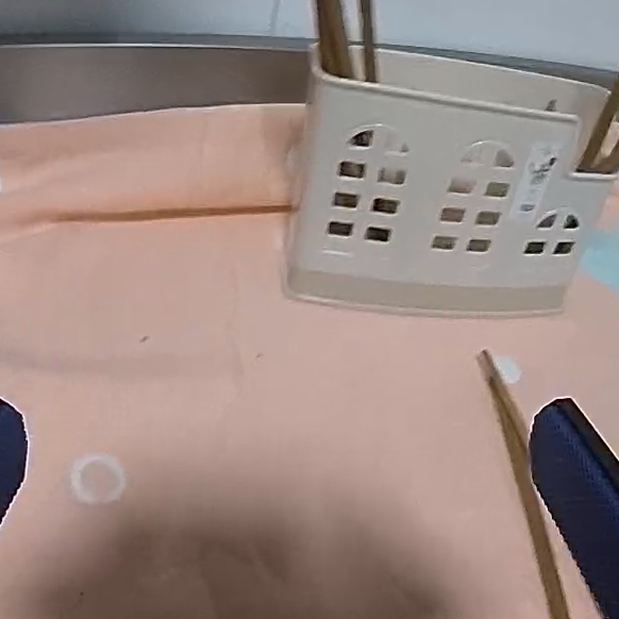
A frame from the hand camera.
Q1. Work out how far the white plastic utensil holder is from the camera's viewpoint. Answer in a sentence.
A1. The white plastic utensil holder sits 352 mm from the camera.

